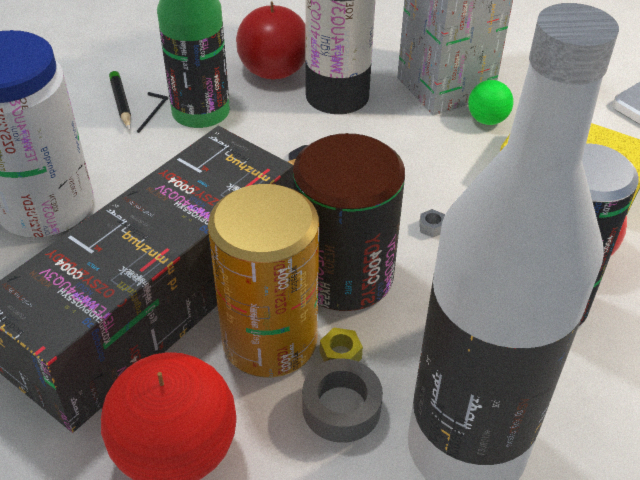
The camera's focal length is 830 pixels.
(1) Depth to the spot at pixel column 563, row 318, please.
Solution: 38.4 cm
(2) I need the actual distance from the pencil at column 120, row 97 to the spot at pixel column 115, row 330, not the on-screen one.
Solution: 31.5 cm
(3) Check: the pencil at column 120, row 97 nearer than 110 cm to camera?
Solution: Yes
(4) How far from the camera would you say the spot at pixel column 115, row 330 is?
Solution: 51.5 cm
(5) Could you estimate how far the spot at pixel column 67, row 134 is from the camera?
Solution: 60.4 cm
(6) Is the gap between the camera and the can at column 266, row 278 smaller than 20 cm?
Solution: No
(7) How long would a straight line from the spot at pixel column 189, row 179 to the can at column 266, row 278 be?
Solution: 13.5 cm
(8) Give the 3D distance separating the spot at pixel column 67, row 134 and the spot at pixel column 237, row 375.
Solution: 21.5 cm
